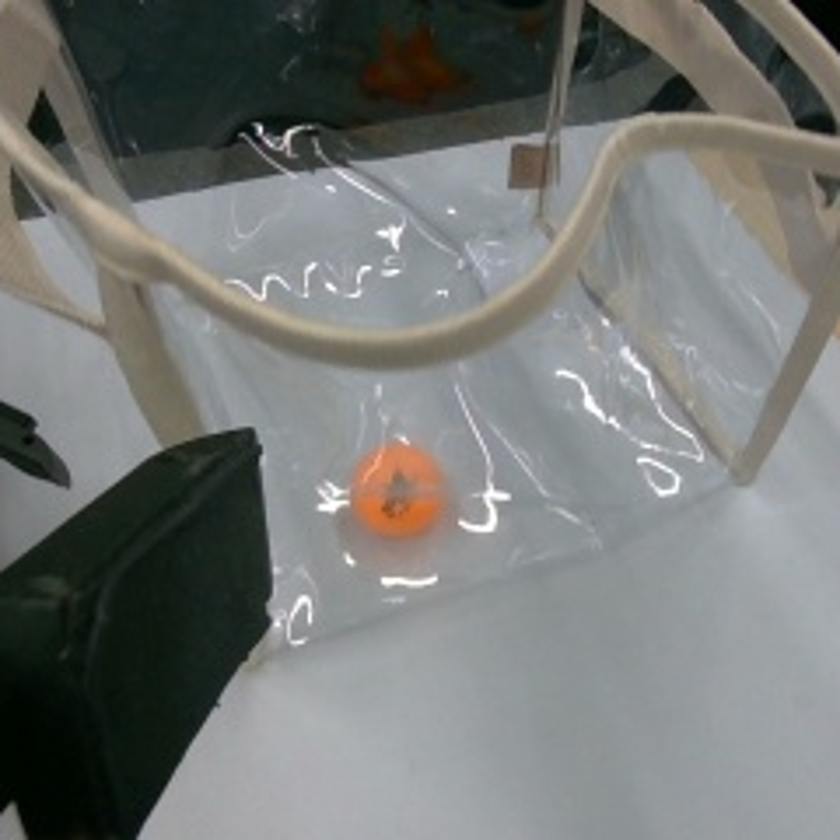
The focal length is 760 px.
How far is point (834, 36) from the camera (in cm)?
131.2
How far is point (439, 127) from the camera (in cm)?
43.4
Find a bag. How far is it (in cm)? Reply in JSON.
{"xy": [470, 267], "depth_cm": 42.3}
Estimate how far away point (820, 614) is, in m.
0.340
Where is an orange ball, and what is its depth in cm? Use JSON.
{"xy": [397, 488], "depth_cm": 31.4}
